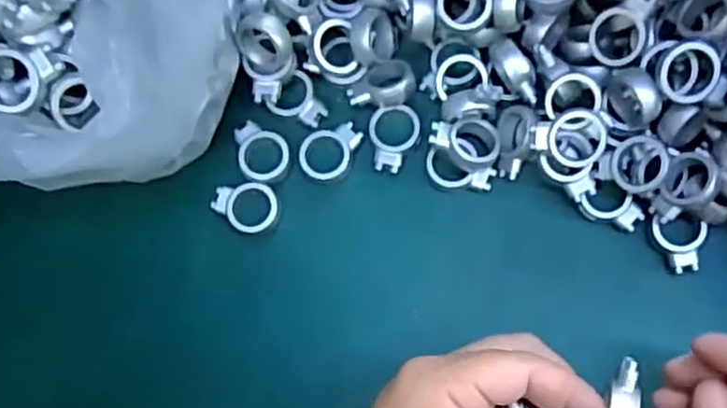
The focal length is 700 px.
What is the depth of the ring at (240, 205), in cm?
34.6
